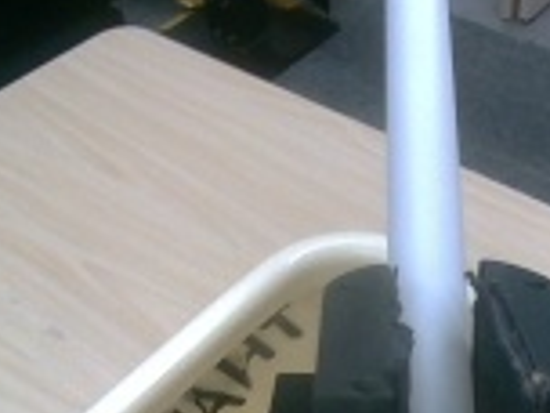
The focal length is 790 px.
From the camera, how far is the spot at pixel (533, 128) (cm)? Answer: 141.5 cm
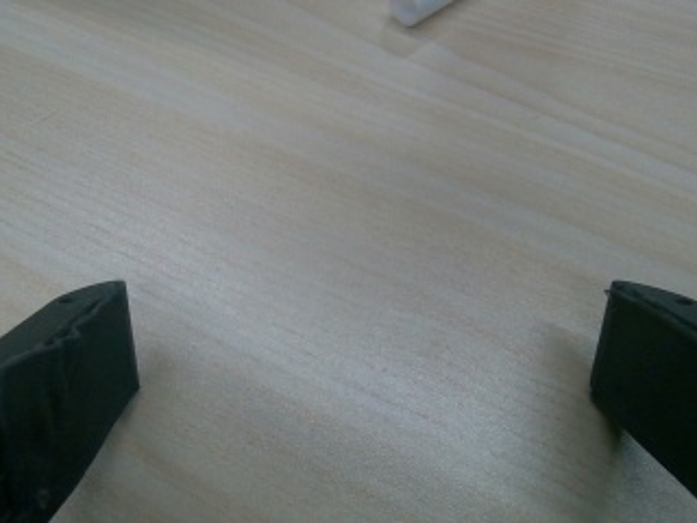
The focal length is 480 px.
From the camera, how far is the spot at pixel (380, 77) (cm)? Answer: 13.8 cm
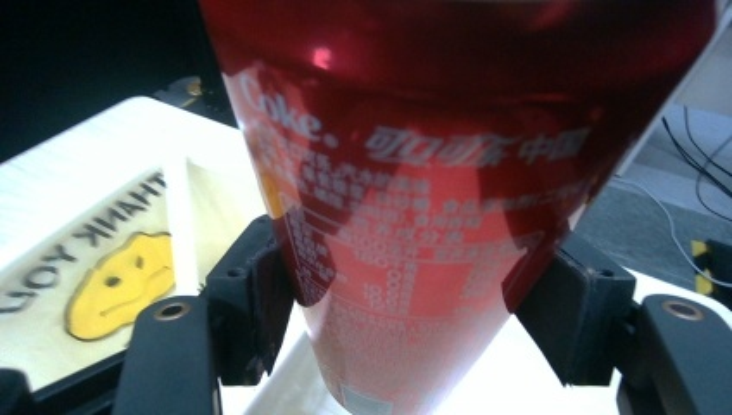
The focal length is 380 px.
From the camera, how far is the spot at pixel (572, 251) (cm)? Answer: 7.8 cm
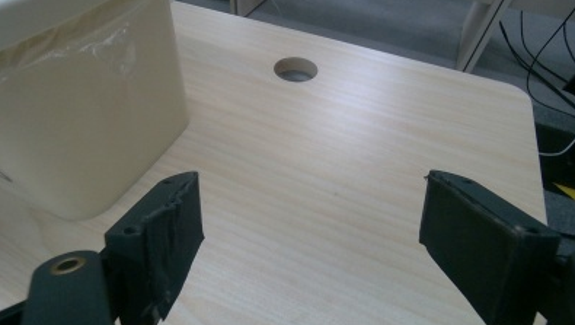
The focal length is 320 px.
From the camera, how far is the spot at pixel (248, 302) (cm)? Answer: 19.6 cm
